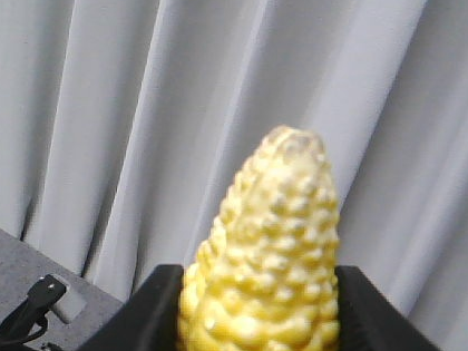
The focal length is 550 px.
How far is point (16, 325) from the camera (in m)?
0.43
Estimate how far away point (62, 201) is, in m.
0.82
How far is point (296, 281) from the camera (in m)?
0.10
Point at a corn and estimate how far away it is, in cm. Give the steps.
Position in the image: (257, 325)
Endpoints: (183, 289), (335, 292)
Span in pixels = sqrt((335 - 183)^2 + (292 - 289)^2) = 152 px
Actual span ≈ 2.8 cm
Distance = focal length * actual span / span in pixels = 550 * 2.8 / 152 = 10.1 cm
